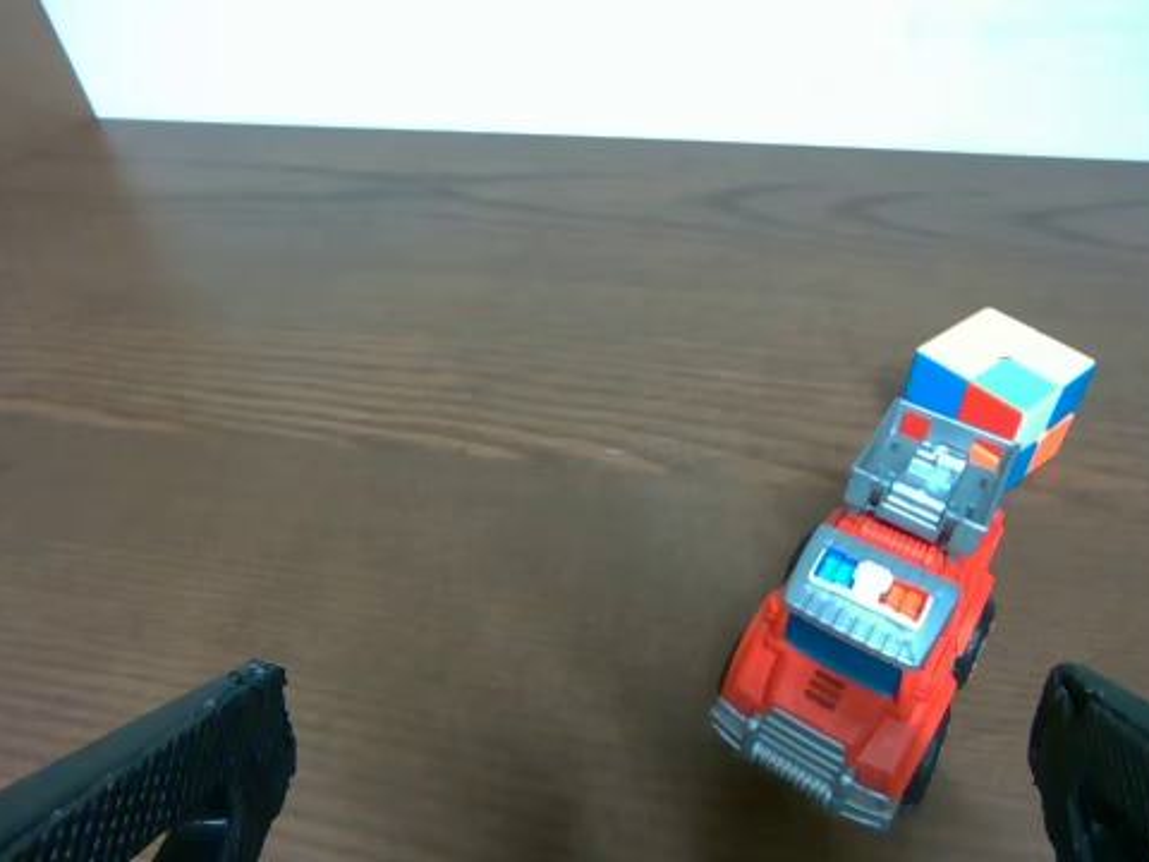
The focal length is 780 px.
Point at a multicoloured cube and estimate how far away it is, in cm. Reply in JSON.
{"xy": [996, 374], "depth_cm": 29.4}
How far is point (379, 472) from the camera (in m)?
0.331
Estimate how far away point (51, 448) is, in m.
0.344
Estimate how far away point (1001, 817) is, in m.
0.224
